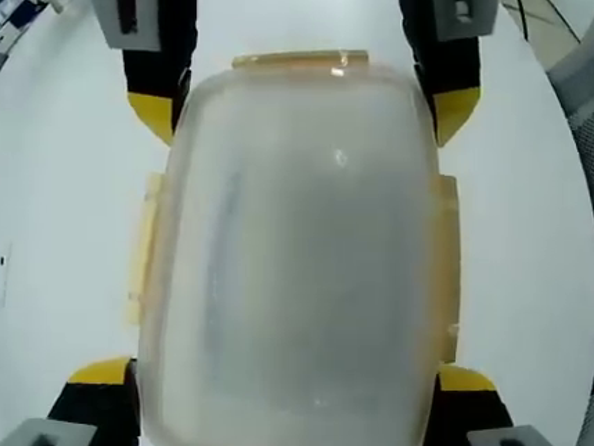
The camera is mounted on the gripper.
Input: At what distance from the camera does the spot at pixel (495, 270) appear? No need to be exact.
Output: The camera depth at the spot at pixel (495, 270) is 145 mm.
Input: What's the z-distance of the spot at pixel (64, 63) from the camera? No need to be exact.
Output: In camera coordinates, the spot at pixel (64, 63) has a depth of 296 mm.
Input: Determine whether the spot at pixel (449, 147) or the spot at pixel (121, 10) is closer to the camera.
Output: When the spot at pixel (449, 147) and the spot at pixel (121, 10) are compared by distance to the camera, the closer is the spot at pixel (121, 10).
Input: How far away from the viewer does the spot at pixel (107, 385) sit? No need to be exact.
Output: From where the picture was taken, the spot at pixel (107, 385) is about 68 mm away.
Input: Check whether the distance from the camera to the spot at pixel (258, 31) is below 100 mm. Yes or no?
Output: No
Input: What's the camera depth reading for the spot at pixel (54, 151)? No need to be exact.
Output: The spot at pixel (54, 151) is at a depth of 235 mm.
